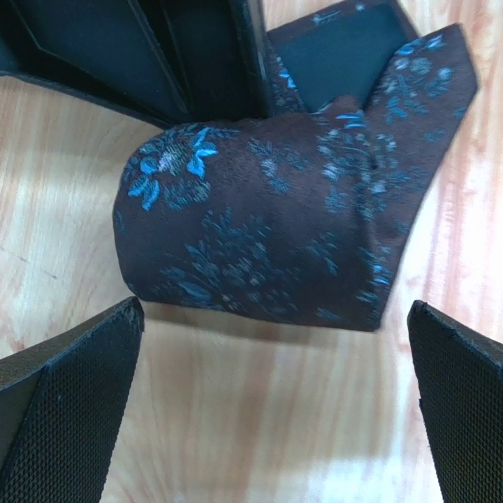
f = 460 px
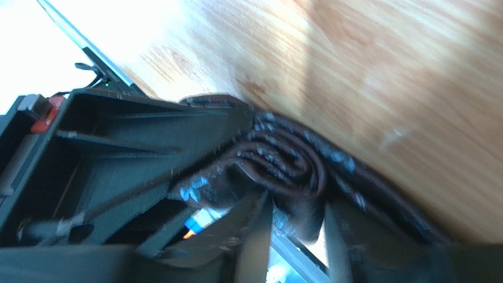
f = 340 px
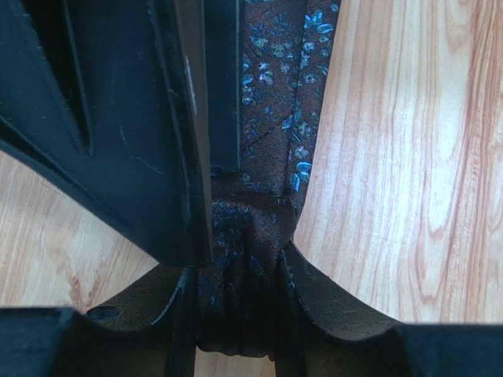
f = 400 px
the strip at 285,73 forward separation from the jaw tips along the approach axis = 0.049 m.
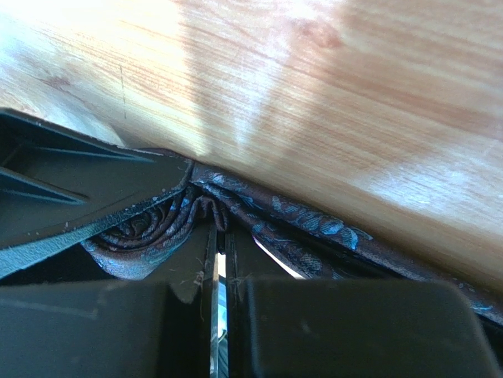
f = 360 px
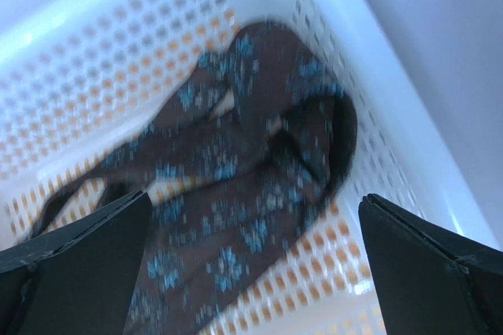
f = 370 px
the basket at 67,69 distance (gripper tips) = 0.168 m.
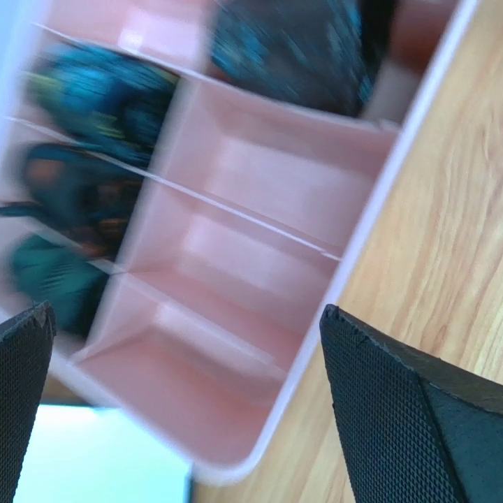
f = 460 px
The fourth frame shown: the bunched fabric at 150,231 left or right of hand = Left.
